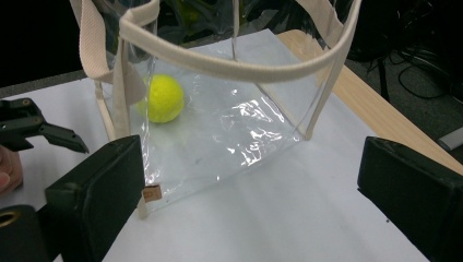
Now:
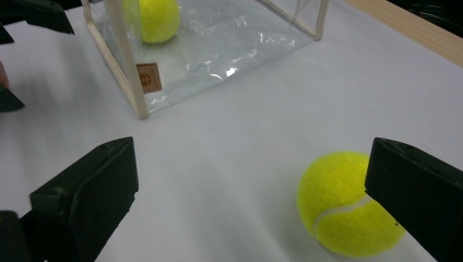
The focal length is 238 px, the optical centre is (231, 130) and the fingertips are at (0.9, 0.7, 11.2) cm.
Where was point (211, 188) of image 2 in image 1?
out of view
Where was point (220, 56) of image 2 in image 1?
[217, 150]
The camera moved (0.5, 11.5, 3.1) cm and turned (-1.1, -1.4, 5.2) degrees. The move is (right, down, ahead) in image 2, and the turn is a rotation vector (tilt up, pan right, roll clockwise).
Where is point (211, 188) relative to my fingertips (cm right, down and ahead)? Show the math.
In image 1: out of view, so can't triangulate
Depth ≈ 20.1 cm
Right of the camera = (x − centre x) × depth / focal length = (211 − 231) × 20.1 / 238 = -1.7 cm
Down from the camera = (y − centre y) × depth / focal length = (188 − 130) × 20.1 / 238 = 4.9 cm
From the fingertips = (right, down, depth) − fingertips = (-1.7, 4.9, 20.1) − (0.9, 0.7, 11.2) = (-2.6, 4.2, 8.9) cm
Between the fingers? no
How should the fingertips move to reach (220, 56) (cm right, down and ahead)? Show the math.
In image 1: (217, 150)
Lens distortion: small
With the camera's turn undone = (217, 150) rotated by (1.1, 1.4, -5.2) degrees = (224, 146)
Disparity in y = 146 − 56 = 90 px
Pixels from centre = 146 − 130 = 16 px
Depth = (focal length × move down − pixels from centre × move ahead) / disparity = (238 × 11.5 − 16 × 3.1) / 90 = (2737 − 49.6) / 90 = 2687.4 / 90 = 29.9 cm
Right of the camera = (x − centre x) × depth / focal length = (220 − 231) × 29.9 / 238 = -1.4 cm
Down from the camera = (y − centre y) × depth / focal length = (56 − 130) × 29.9 / 238 = -9.3 cm
From the fingertips = (right, down, depth) − fingertips = (-1.4, -9.3, 29.9) − (0.9, 0.7, 11.2) = (-2.3, -10.0, 18.7) cm
Between the fingers? no
